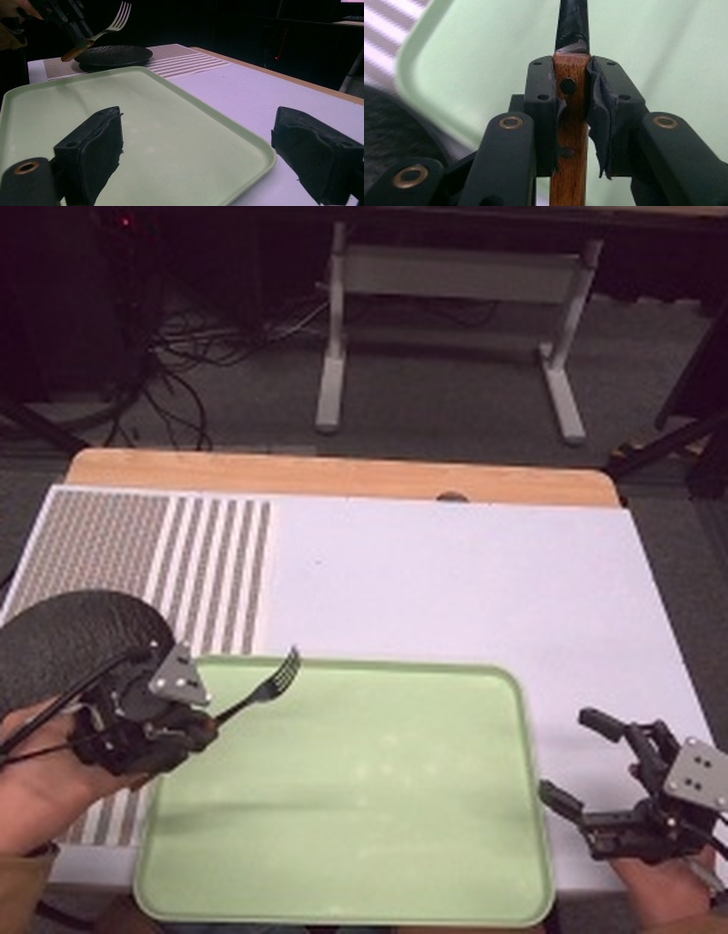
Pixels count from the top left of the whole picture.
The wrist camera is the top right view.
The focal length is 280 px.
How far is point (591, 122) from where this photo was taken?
3.65 inches

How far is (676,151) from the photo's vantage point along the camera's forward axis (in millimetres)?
63

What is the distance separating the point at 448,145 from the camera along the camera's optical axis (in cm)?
19.1

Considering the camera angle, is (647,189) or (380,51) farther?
(380,51)

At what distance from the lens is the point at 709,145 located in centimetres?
17.8

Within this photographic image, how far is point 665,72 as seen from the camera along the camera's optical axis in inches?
7.34

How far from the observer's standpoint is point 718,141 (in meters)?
0.178

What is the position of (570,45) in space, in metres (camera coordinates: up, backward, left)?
(0.021, -0.100, -0.009)

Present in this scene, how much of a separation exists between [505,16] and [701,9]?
14.0cm

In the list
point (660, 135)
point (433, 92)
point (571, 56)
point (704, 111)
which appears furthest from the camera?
point (433, 92)

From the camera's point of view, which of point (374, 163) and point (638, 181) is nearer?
point (638, 181)

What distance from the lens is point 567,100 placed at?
0.099 m

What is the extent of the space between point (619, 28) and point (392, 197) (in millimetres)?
176

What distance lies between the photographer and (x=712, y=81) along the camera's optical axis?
182 mm

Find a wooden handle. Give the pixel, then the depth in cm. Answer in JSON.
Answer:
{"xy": [567, 149], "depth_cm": 10.2}

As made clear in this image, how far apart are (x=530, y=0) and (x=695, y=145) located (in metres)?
0.168

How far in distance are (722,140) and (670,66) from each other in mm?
58

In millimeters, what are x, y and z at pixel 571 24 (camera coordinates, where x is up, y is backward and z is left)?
(28, -97, -9)
